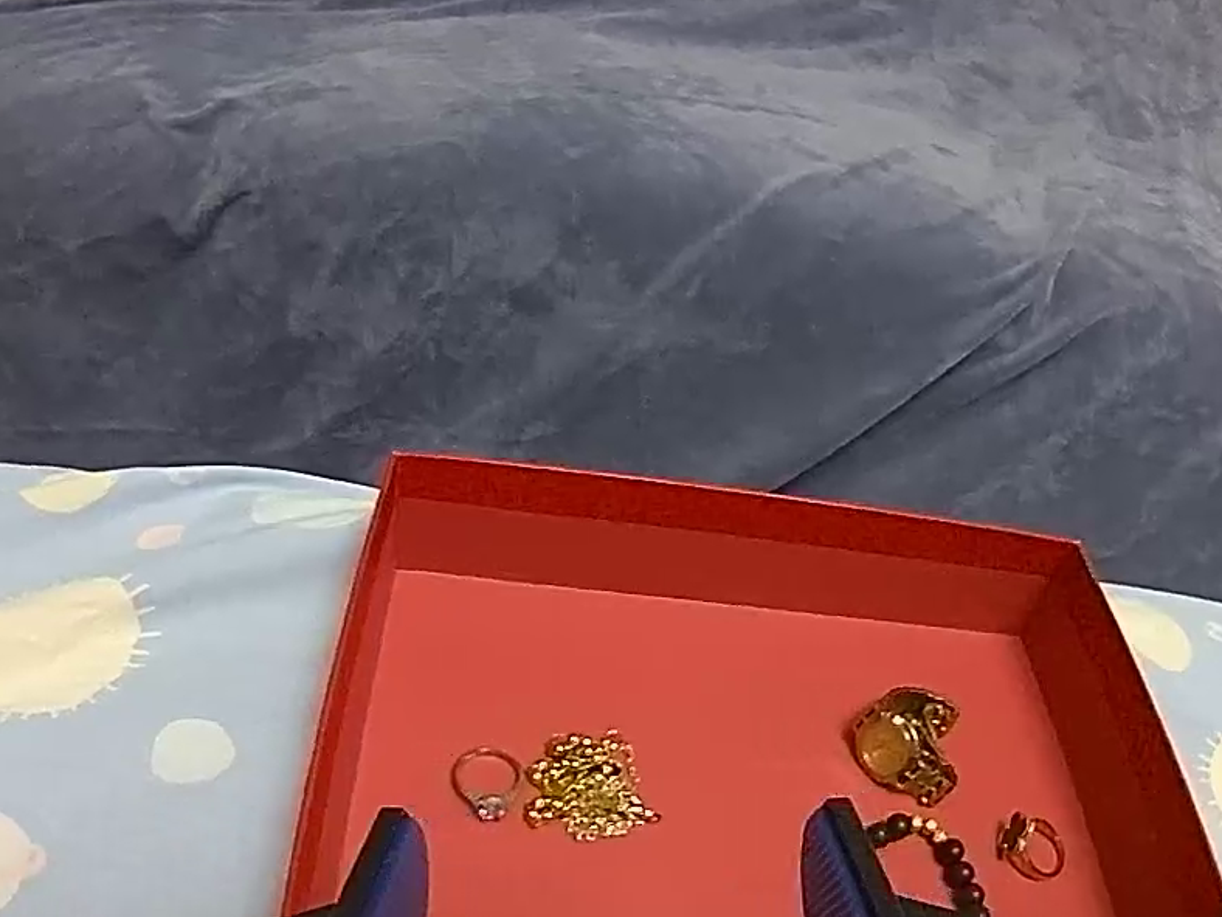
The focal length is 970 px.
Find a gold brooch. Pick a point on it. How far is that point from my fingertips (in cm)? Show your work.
Where the fingertips would meet: pixel (618, 847), depth ~ 13.1 cm
Gold brooch: pixel (583, 781), depth ~ 27.1 cm
Forward = object depth - fingertip depth = 27.1 - 13.1 = 14.0 cm
Right of the fingertips ~ -1.0 cm
Down from the fingertips ~ 1.8 cm
Distance = sqrt(forward**2 + right**2 + down**2) = sqrt(14.0**2 + (-1.0)**2 + 1.8**2) = 14.2 cm
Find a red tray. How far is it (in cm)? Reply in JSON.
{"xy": [523, 605], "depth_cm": 31.7}
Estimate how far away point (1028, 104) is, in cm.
91.2
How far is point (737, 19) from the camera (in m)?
0.89
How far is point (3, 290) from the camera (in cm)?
65.8
